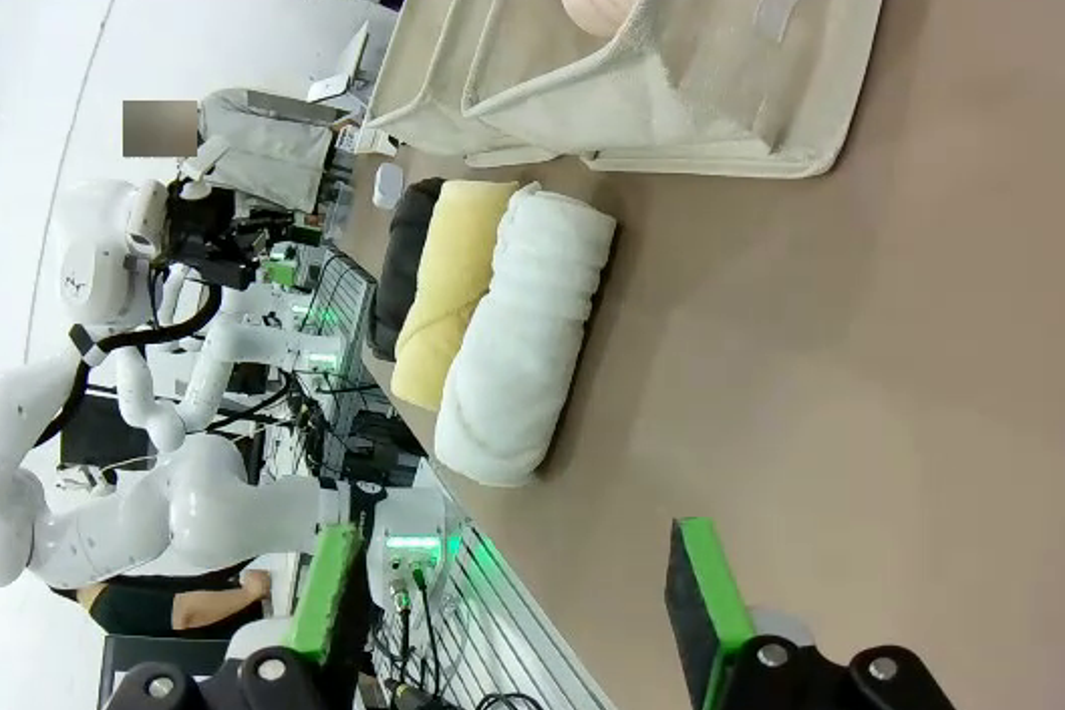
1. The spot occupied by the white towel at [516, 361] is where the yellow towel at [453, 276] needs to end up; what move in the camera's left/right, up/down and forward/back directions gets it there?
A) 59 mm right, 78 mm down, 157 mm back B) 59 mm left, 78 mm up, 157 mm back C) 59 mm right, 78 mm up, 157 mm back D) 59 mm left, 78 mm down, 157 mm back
A) 59 mm right, 78 mm down, 157 mm back
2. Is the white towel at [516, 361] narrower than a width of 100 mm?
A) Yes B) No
A) Yes
